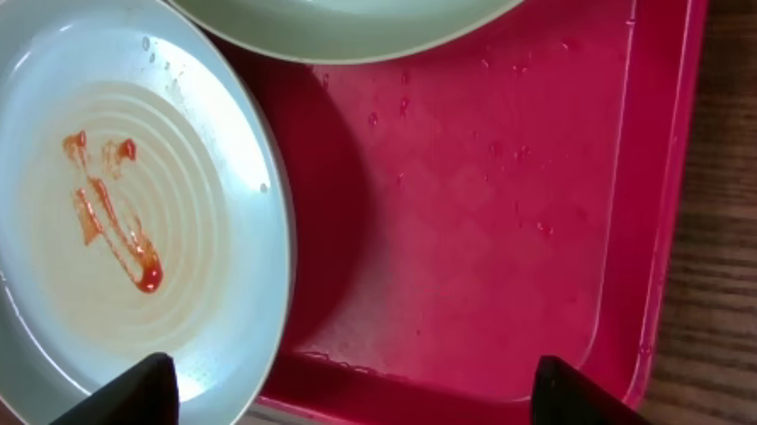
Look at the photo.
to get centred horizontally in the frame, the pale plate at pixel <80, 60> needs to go right.
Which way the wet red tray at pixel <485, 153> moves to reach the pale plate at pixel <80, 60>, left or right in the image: left.
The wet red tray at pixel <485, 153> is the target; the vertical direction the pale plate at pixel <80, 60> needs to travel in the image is down.
